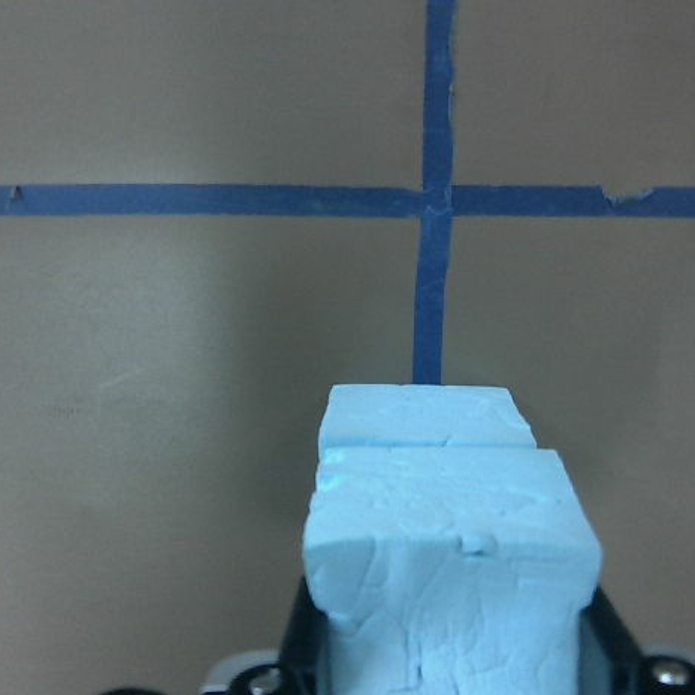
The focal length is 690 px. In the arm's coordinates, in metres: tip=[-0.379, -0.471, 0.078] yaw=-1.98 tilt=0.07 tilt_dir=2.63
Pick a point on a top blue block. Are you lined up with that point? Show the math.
Top blue block: at (450, 574)
Going straight down, the gripper lands at: (444, 609)
Offset right in the image ≈ 0.000 m
Offset up in the image ≈ 0.017 m
Image right, in the arm's axes = (cos(yaw), sin(yaw)) = (cos(-1.98), sin(-1.98)) = (-0.398, -0.917)
Image up, in the arm's axes = (-sin(yaw), cos(yaw)) = (0.917, -0.398)
Move = offset right × image right + offset up × image up = 0.000 × (-0.398, -0.917) + 0.017 × (0.917, -0.398) = (0.016, -0.007) m
Target = tip + move = (-0.379, -0.471) + (0.016, -0.007) = (-0.363, -0.478) m
Distance to move = √(0.016² + (-0.007)²) = 0.017 m
Lined up (within 0.02 m)? 0.017 < 0.02, so yes
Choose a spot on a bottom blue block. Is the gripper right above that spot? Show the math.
Bottom blue block: at (425, 417)
Going straight down, the gripper lands at: (444, 609)
Offset right in the image ≈ -0.002 m
Offset up in the image ≈ 0.031 m
Image right, in the arm's axes = (cos(yaw), sin(yaw)) = (cos(-1.98), sin(-1.98)) = (-0.398, -0.917)
Image up, in the arm's axes = (-sin(yaw), cos(yaw)) = (0.917, -0.398)
Move = offset right × image right + offset up × image up = -0.002 × (-0.398, -0.917) + 0.031 × (0.917, -0.398) = (0.029, -0.011) m
Target = tip + move = (-0.379, -0.471) + (0.029, -0.011) = (-0.350, -0.482) m
Distance to move = √(0.029² + (-0.011)²) = 0.031 m
Lined up (within 0.02 m)? 0.031 ≥ 0.02, so no
